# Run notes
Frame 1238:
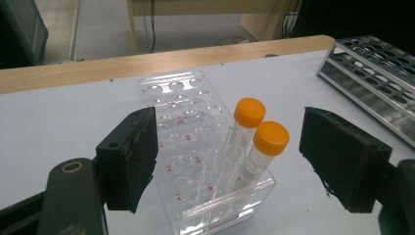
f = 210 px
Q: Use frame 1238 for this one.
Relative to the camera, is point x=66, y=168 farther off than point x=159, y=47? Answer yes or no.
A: no
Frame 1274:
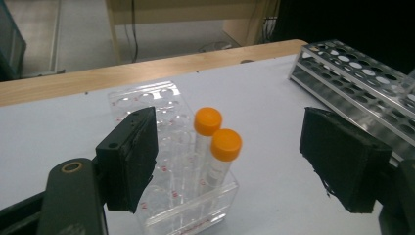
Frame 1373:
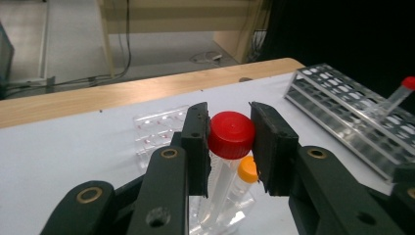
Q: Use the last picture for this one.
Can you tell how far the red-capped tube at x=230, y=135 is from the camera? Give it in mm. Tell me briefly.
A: 94mm from the camera.
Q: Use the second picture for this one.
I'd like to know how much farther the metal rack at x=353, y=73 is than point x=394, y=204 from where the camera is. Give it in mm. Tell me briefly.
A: Roughly 268mm farther from the camera.
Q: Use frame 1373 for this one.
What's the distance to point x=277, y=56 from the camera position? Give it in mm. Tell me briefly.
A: Depth: 1521mm.
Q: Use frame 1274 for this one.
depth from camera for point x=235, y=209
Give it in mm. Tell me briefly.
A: Maybe 231mm.
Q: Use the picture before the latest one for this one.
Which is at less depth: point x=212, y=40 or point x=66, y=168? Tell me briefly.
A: Point x=66, y=168 sits closer.
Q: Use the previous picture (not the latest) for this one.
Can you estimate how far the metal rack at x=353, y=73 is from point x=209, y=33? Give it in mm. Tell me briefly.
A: ~2057mm
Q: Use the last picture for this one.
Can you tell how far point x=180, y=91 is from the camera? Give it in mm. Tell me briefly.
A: I'd estimate 473mm.
